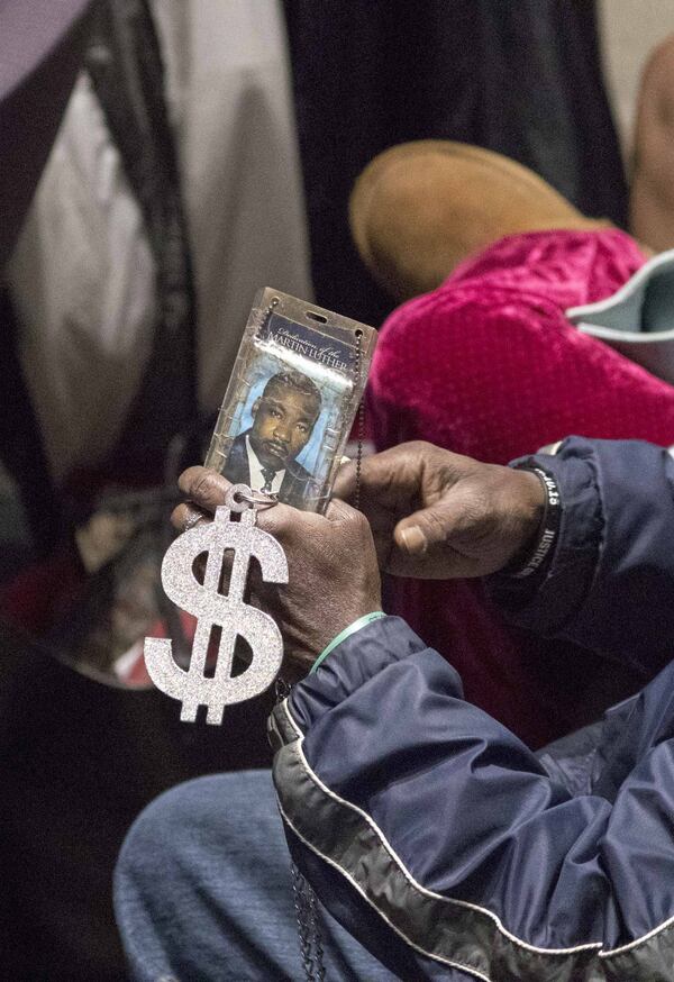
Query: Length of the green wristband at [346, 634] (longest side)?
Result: About 0.057 m.
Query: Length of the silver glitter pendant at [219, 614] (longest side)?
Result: About 0.138 m.
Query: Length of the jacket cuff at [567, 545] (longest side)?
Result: About 0.140 m.
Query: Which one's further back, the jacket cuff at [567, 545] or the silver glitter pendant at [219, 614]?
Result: The jacket cuff.
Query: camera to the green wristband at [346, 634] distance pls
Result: About 1.001 m.
